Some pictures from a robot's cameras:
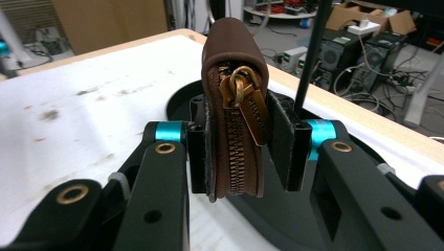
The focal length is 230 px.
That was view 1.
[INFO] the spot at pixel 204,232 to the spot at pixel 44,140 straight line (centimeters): 25.3
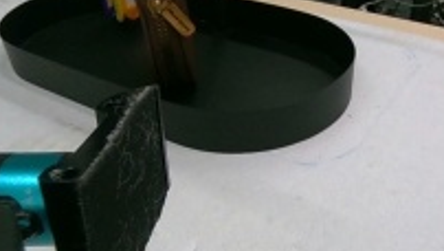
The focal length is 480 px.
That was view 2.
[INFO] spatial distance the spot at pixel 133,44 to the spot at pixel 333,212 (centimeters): 25.2
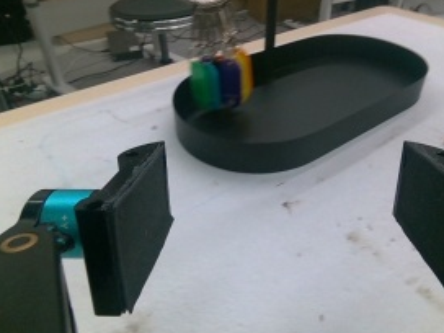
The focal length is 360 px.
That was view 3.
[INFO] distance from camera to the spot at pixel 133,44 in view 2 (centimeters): 42.0
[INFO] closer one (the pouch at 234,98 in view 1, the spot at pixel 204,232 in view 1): pouch at 234,98 in view 1
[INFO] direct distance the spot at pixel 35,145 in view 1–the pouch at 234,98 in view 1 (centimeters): 31.9
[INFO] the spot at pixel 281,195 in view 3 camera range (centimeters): 26.3
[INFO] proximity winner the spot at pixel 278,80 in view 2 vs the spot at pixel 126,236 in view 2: spot at pixel 126,236 in view 2
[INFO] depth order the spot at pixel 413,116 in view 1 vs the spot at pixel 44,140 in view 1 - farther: spot at pixel 413,116 in view 1
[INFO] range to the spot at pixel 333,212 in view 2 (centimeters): 23.6
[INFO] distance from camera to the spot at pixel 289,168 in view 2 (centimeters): 26.7
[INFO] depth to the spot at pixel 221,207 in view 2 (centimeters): 24.7
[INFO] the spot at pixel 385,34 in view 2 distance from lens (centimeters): 40.1
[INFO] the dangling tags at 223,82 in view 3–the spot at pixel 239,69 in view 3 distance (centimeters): 1.9
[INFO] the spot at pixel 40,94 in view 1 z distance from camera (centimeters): 38.8
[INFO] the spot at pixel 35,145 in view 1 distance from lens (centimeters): 29.5
